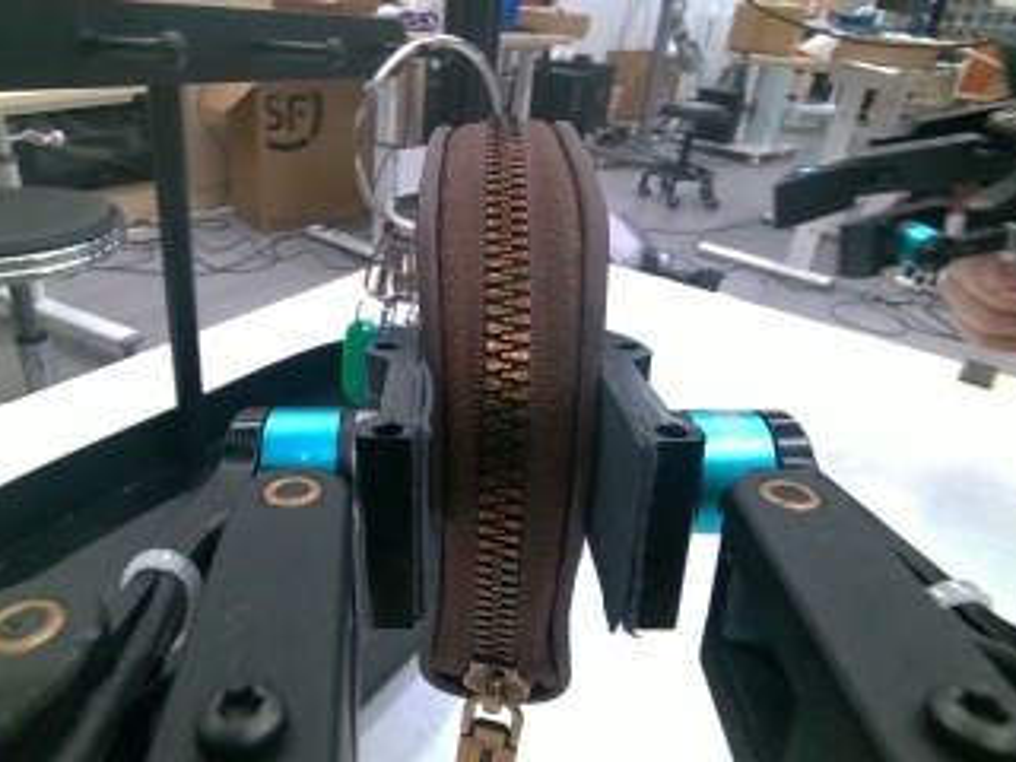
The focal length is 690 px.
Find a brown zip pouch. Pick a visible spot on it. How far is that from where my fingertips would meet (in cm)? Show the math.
Where the fingertips would meet: pixel (500, 426), depth: about 11.4 cm
Brown zip pouch: pixel (512, 223), depth: about 9.1 cm
Forward = object depth - fingertip depth = 9.1 - 11.4 = -2.3 cm
Right of the fingertips: about 0.0 cm
Down from the fingertips: about -2.8 cm
Straight-line distance = sqrt(forward^2 + right^2 + down^2) = sqrt((-2.3)^2 + 0.0^2 + (-2.8)^2) = 3.6 cm
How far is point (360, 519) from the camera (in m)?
0.082
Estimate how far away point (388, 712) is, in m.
0.222
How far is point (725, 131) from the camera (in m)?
3.937
